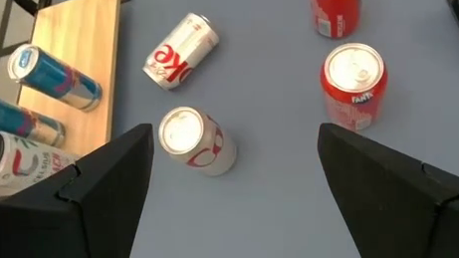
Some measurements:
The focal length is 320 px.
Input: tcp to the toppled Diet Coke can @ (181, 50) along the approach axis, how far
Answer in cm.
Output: The axial distance from the jaws to the toppled Diet Coke can @ (181, 50) is 36.8cm.
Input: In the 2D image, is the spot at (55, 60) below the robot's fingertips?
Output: Nope.
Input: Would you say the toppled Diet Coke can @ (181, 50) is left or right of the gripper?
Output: To grasp the toppled Diet Coke can @ (181, 50), the jaws have to slide left.
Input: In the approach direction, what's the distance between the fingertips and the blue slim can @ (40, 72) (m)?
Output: The forward offset of the blue slim can @ (40, 72) from the gripper's fingertips along the approach axis is 0.293m.
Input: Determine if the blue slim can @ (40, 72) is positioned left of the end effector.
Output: Yep.
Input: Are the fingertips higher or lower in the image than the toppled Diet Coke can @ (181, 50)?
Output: The fingertips are lower in the image.
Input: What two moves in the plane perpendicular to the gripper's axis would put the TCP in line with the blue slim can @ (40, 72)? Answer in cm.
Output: To center the blue slim can @ (40, 72) on the tool axis, the gripper moves 22.4cm to the left and 7.4cm down.
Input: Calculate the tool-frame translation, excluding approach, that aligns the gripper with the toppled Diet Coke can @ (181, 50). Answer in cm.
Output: The alignment correction needed for the toppled Diet Coke can @ (181, 50) in the gripper's frame is 4.8cm to the left and 6.4cm down.
